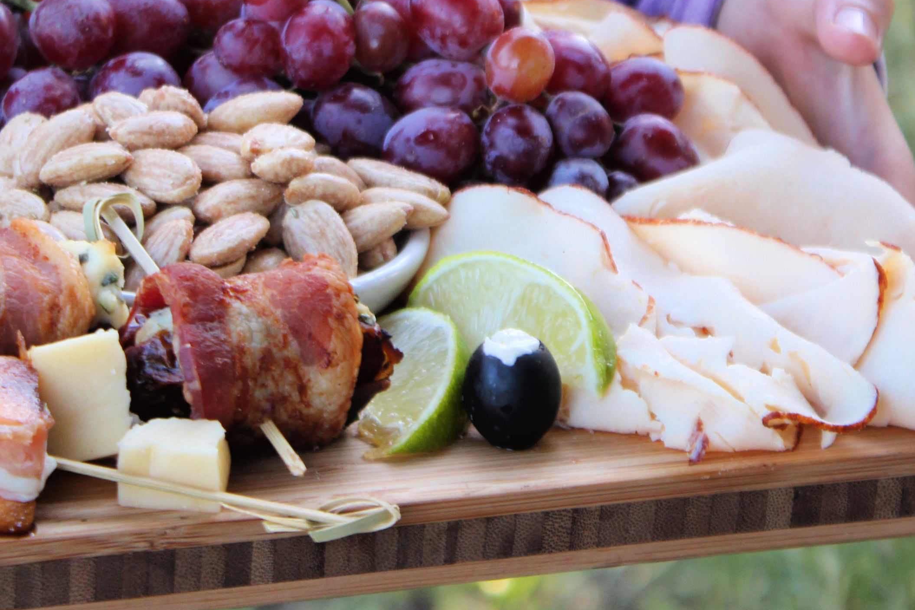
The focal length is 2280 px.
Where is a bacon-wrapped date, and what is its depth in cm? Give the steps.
Position in the image: (247, 349)
Edge pixels: (121, 339), (361, 356)
Apparent size = √((361 − 121)² + (356 − 339)²) = 241 px
Real size ≈ 4.8 cm
Distance from the camera = focal length × real size ÷ apparent size = 2280 × 4.8 ÷ 241 = 45.4 cm
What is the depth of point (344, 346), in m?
0.465
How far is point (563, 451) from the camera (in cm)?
47.9
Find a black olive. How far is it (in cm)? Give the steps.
Position in the image: (511, 390)
Edge pixels: (510, 326), (513, 448)
Apparent size = √((513 − 510)² + (448 − 326)²) = 122 px
Real size ≈ 2.5 cm
Distance from the camera = focal length × real size ÷ apparent size = 2280 × 2.5 ÷ 122 = 46.7 cm
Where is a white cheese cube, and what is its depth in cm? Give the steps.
Position in the image: (84, 393)
Edge pixels: (79, 339), (93, 461)
Apparent size = √((93 − 79)² + (461 − 339)²) = 123 px
Real size ≈ 2.4 cm
Distance from the camera = focal length × real size ÷ apparent size = 2280 × 2.4 ÷ 123 = 44.5 cm
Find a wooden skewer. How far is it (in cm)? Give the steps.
Position in the image: (231, 498)
Edge pixels: (47, 459), (398, 520)
Apparent size = √((398 − 47)² + (520 − 459)²) = 356 px
Real size ≈ 6.9 cm
Distance from the camera = focal length × real size ÷ apparent size = 2280 × 6.9 ÷ 356 = 44.2 cm
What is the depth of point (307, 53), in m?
0.542
